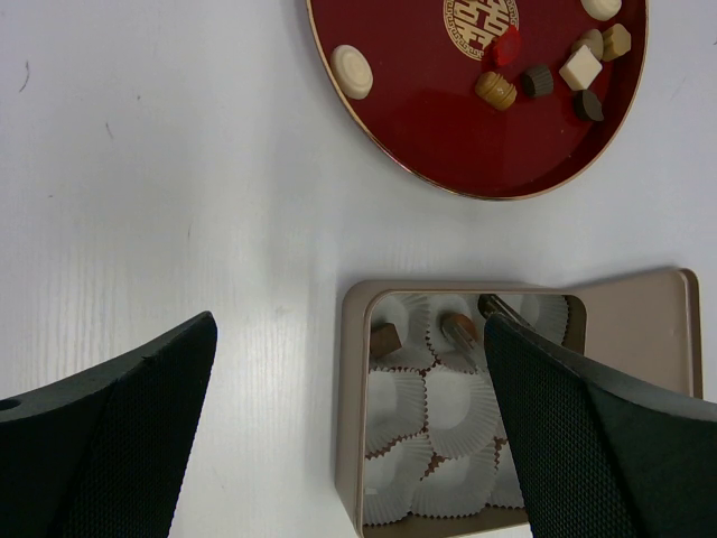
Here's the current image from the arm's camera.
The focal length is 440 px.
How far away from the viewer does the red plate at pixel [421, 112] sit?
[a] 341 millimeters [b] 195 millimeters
a
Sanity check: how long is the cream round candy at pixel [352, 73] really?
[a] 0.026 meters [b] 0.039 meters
b
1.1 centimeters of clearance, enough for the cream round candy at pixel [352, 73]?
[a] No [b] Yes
a
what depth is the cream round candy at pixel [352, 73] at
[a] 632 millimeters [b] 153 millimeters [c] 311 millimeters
c
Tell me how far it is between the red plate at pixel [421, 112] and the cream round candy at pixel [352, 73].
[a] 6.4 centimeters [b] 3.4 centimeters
a
